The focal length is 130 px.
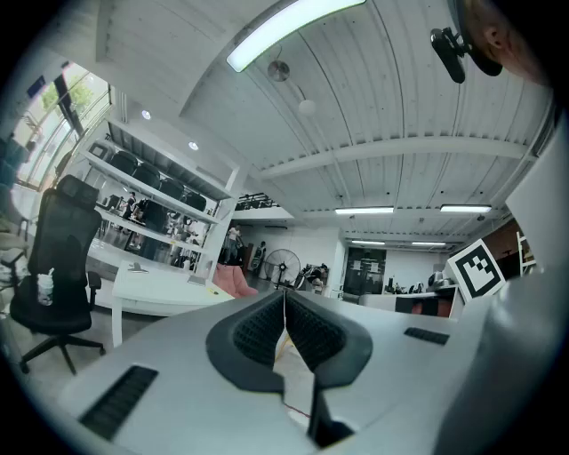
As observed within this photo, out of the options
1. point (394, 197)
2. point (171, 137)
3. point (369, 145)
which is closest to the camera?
point (369, 145)

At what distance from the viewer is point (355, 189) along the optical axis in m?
2.936

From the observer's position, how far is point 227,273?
7.787ft

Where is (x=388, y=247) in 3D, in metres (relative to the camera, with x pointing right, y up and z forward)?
(5.269, -1.066, 5.853)

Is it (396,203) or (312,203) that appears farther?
(312,203)

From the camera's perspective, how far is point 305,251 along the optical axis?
18.183 feet

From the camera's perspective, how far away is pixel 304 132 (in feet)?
6.146

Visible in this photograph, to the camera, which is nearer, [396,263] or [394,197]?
[394,197]

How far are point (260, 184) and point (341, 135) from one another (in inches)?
82.44

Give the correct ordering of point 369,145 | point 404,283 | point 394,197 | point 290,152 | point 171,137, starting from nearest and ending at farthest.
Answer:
point 369,145 < point 290,152 < point 394,197 < point 171,137 < point 404,283

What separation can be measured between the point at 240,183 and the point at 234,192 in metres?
0.263

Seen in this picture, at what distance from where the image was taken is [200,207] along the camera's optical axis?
1.771 meters

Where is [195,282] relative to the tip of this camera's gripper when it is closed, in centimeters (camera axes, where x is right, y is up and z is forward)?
(-82.3, -45.1, 93.0)

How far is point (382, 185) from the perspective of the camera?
2.510 m

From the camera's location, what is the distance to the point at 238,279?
2.457 meters

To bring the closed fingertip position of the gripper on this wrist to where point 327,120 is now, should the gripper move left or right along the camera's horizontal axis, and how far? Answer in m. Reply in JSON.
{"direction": "right", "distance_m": 0.594}

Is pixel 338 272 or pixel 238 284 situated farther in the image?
pixel 338 272

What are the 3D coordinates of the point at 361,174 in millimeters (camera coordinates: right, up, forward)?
(1539, 1055, 2427)

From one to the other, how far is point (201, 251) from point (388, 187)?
3.723m

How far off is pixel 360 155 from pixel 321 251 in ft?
13.281

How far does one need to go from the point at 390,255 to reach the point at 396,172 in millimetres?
5648

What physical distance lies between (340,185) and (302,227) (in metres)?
3.259

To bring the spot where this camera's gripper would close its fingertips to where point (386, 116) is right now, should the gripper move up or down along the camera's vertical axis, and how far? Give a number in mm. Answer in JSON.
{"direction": "up", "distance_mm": 1497}

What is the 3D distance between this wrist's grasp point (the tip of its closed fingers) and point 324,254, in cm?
535.0

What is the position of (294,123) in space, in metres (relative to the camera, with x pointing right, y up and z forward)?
(0.141, 1.559, 1.736)

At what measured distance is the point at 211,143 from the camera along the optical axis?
213.2 cm

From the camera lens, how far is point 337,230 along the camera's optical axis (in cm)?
518.4
